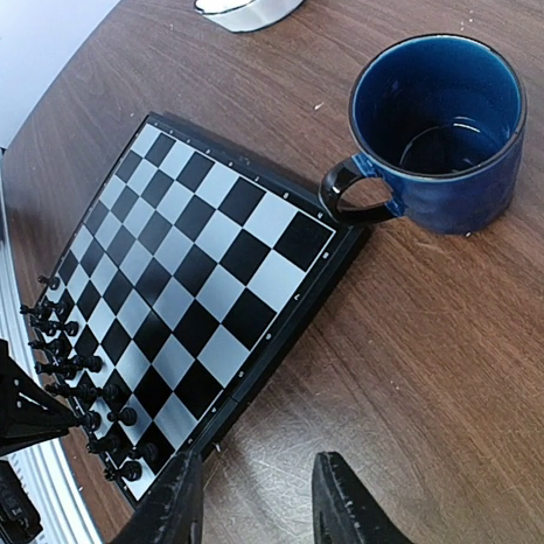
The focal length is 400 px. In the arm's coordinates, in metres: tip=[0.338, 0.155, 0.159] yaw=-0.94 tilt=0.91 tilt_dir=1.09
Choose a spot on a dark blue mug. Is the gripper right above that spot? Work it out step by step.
Dark blue mug: at (438, 109)
Spot straight below the gripper: (383, 429)
Error right in the picture: about 0.069 m
Error up in the picture: about 0.182 m
Picture right, in the arm's axes = (cos(yaw), sin(yaw)) = (cos(-0.94), sin(-0.94)) = (0.590, -0.808)
Picture up, in the arm's axes = (-sin(yaw), cos(yaw)) = (0.808, 0.590)
Move = error right * picture right + error up * picture up = 0.069 * (0.590, -0.808) + 0.182 * (0.808, 0.590) = (0.188, 0.052) m
New position = tip + move = (0.338, 0.155) + (0.188, 0.052) = (0.526, 0.207) m
Distance to move = sqrt(0.188^2 + 0.052^2) = 0.195 m
Lined up (within 0.02 m)? 0.195 >= 0.02, so no
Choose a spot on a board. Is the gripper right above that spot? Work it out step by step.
Board: at (202, 260)
Spot straight below the gripper: (383, 429)
Error right in the picture: about -0.120 m
Error up in the picture: about 0.126 m
Picture right, in the arm's axes = (cos(yaw), sin(yaw)) = (cos(-0.94), sin(-0.94)) = (0.590, -0.808)
Picture up, in the arm's axes = (-sin(yaw), cos(yaw)) = (0.808, 0.590)
Move = error right * picture right + error up * picture up = -0.120 * (0.590, -0.808) + 0.126 * (0.808, 0.590) = (0.031, 0.171) m
New position = tip + move = (0.338, 0.155) + (0.031, 0.171) = (0.369, 0.326) m
Distance to move = sqrt(0.031^2 + 0.171^2) = 0.174 m
Lined up (within 0.02 m)? 0.174 >= 0.02, so no
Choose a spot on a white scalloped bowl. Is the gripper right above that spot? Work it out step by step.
White scalloped bowl: at (264, 9)
Spot straight below the gripper: (383, 429)
Error right in the picture: about -0.048 m
Error up in the picture: about 0.370 m
Picture right, in the arm's axes = (cos(yaw), sin(yaw)) = (cos(-0.94), sin(-0.94)) = (0.590, -0.808)
Picture up, in the arm's axes = (-sin(yaw), cos(yaw)) = (0.808, 0.590)
Move = error right * picture right + error up * picture up = -0.048 * (0.590, -0.808) + 0.370 * (0.808, 0.590) = (0.271, 0.257) m
New position = tip + move = (0.338, 0.155) + (0.271, 0.257) = (0.609, 0.412) m
Distance to move = sqrt(0.271^2 + 0.257^2) = 0.373 m
Lined up (within 0.02 m)? 0.373 >= 0.02, so no
